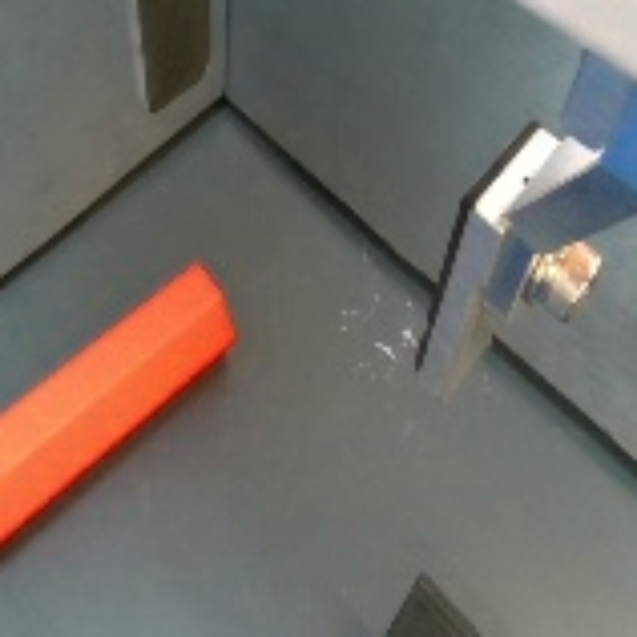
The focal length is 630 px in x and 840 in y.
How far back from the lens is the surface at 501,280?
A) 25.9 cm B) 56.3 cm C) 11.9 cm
C
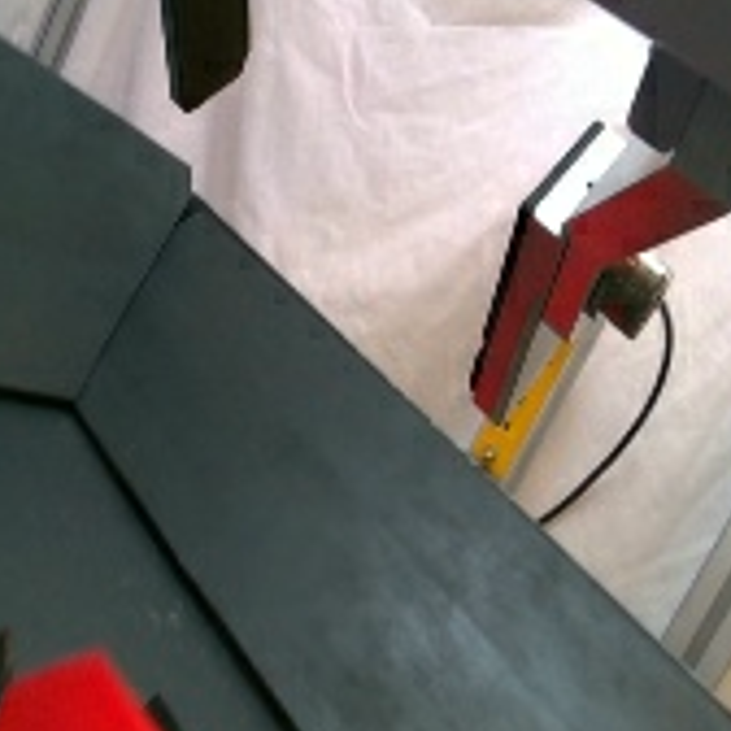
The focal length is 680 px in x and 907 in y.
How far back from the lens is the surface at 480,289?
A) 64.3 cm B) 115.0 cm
A
